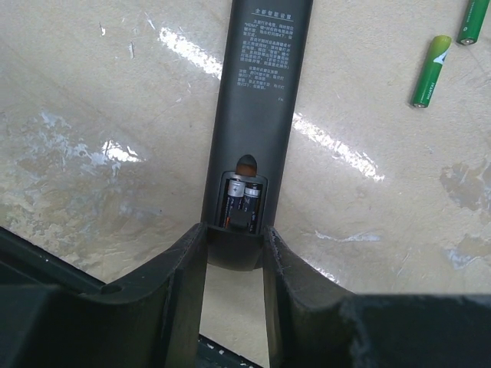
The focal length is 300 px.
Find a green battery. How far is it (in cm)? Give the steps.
Location: (440, 44)
Opposite edges: (419, 107), (443, 35)
Size in the image = √((443 − 419)² + (107 − 35)²) = 76 px
Physical size ≈ 4.5 cm
Distance from the camera = focal length × physical size ÷ size in the image = 300 × 4.5 ÷ 76 = 17.8 cm
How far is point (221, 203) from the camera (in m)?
0.179
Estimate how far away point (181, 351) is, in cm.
10.1
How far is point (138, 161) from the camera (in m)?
0.193
